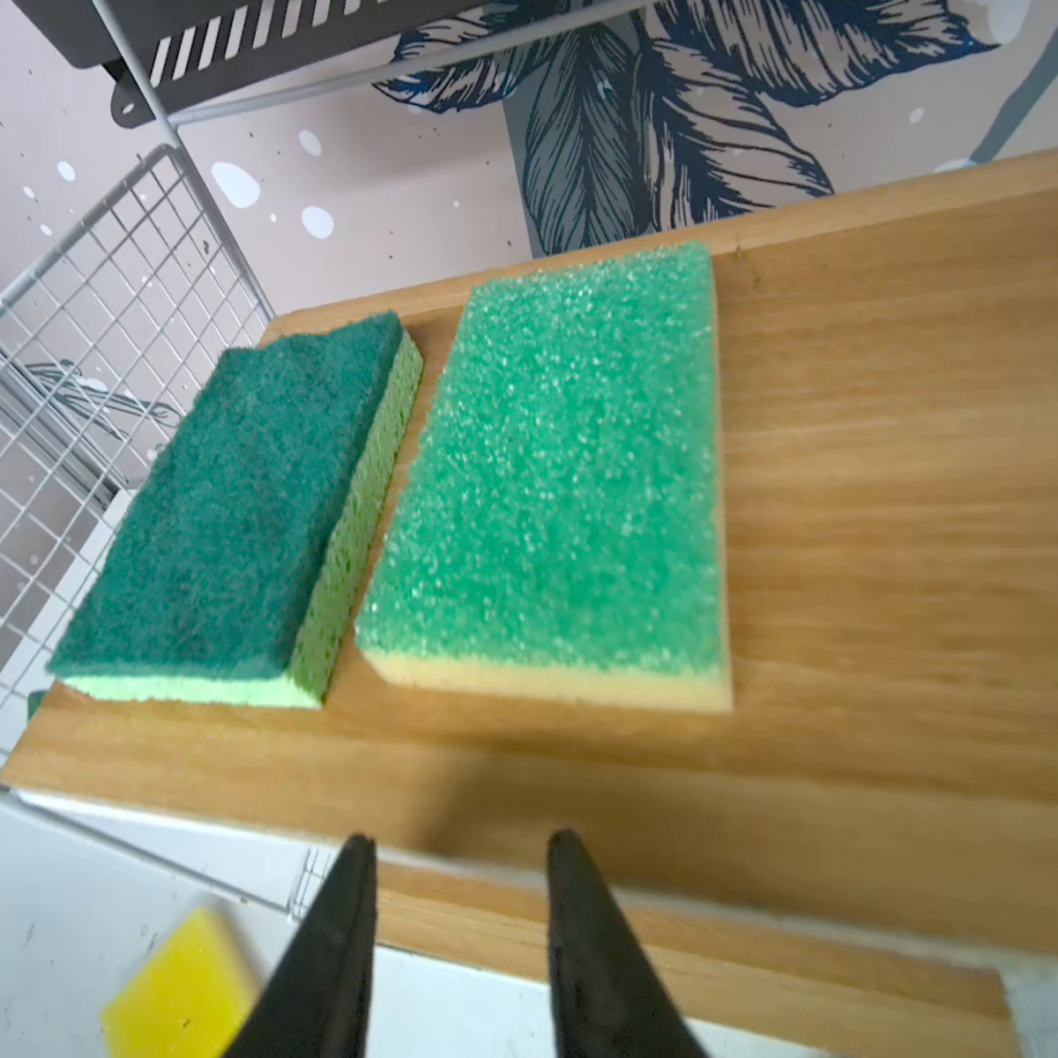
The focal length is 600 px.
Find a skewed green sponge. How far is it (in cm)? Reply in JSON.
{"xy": [219, 600], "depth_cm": 13.7}
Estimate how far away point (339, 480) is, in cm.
15.0
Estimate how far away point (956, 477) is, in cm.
11.8
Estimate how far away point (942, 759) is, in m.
0.092
